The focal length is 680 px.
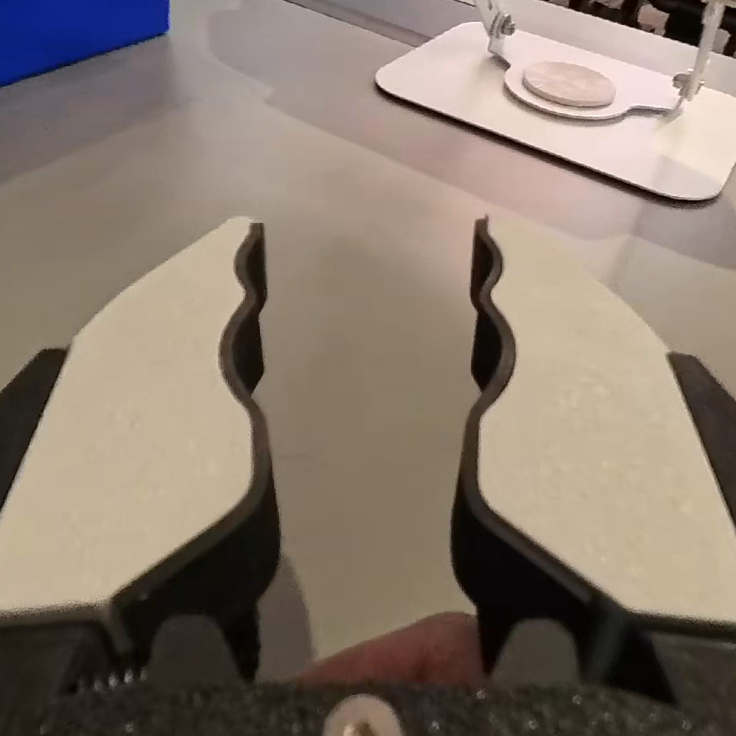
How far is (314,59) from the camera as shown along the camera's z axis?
449mm

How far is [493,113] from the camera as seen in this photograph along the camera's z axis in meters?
0.406

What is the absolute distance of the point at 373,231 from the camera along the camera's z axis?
12.63 inches

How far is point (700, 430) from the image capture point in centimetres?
8.2

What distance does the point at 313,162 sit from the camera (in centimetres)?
35.8

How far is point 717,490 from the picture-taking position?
2.97 inches

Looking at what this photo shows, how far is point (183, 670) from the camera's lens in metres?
0.061
